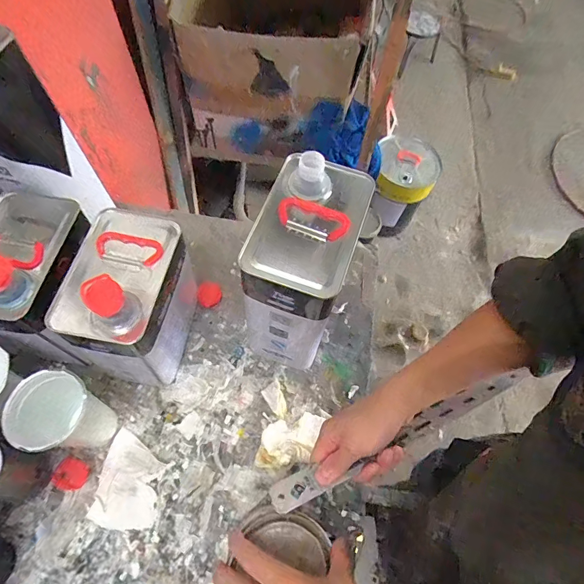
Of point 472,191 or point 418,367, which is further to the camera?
point 472,191

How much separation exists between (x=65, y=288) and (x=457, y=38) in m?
2.742

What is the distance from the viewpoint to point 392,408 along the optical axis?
0.405m

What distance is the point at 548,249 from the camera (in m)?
1.759

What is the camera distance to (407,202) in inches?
58.93

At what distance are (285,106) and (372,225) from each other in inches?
33.47

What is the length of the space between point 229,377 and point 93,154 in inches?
18.58

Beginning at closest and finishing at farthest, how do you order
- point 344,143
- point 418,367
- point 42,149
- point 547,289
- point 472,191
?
point 547,289 → point 418,367 → point 42,149 → point 344,143 → point 472,191

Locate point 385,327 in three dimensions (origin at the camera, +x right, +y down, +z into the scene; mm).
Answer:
(287, 108, 1182)

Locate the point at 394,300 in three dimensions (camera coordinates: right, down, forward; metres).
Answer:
(0.416, 0.037, 1.559)

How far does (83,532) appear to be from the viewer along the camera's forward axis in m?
0.484

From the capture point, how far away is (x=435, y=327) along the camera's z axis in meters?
1.550

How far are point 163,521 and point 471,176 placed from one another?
6.498 feet

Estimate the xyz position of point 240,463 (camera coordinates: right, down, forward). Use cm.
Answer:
(-7.1, 23.5, 52.6)

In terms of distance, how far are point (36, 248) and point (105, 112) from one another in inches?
14.47

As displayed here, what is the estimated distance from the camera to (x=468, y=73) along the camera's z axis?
6.926 feet

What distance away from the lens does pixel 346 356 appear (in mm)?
613

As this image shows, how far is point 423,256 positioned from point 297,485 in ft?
4.761

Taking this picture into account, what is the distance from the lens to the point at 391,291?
162.4 centimetres

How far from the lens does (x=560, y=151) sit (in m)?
1.957

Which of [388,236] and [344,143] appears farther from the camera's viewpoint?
[388,236]

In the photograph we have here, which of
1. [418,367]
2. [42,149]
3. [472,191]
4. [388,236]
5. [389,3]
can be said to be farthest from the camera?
[472,191]

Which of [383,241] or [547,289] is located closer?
[547,289]
